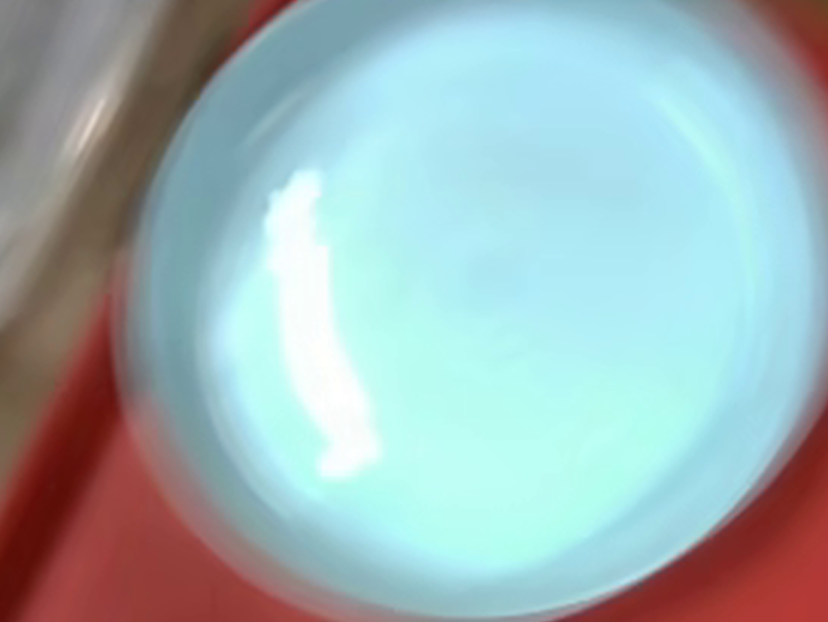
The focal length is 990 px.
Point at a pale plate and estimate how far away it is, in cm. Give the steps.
Position in the image: (480, 271)
Edge pixels: (280, 18), (691, 548)
Size in the image = √((691 − 280)² + (548 − 18)²) = 671 px
Physical size ≈ 18.5 cm
Distance from the camera = focal length × physical size / size in the image = 990 × 18.5 / 671 = 27.3 cm
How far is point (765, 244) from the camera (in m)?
0.26
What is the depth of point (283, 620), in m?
0.27
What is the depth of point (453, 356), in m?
0.27
